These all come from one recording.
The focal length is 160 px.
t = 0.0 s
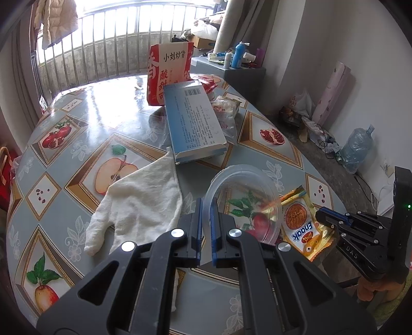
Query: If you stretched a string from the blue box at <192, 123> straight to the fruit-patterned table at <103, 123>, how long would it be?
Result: 199 mm
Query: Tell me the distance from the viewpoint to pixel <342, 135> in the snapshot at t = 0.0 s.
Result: 1203 mm
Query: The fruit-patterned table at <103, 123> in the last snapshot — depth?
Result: 264 mm
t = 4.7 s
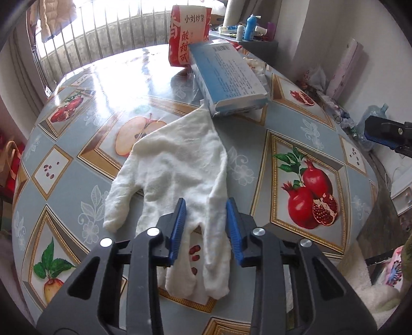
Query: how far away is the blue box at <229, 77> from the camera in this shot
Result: 179 mm
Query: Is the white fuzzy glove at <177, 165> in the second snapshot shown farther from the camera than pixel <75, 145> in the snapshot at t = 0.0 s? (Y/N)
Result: N
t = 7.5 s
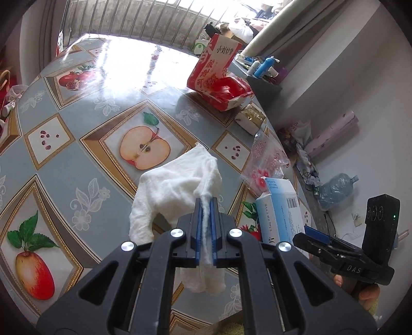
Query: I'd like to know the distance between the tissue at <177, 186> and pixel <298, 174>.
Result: 1482 mm
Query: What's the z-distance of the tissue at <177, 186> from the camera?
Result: 131 mm
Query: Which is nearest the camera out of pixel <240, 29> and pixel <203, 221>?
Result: Pixel <203, 221>
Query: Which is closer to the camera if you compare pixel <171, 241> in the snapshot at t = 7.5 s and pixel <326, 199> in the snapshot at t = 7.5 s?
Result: Pixel <171, 241> in the snapshot at t = 7.5 s
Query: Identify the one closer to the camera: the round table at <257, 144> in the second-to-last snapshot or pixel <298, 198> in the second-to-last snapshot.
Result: Pixel <298, 198> in the second-to-last snapshot
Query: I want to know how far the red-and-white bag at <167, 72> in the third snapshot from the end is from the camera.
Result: 288 mm
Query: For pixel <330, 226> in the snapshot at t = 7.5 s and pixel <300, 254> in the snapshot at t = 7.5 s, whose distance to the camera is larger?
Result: Pixel <330, 226> in the snapshot at t = 7.5 s
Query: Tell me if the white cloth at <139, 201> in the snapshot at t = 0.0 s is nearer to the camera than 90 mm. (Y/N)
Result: N
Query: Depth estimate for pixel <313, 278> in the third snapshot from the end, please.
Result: 41 mm
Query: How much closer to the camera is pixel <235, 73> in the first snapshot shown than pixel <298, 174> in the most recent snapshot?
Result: 403 mm
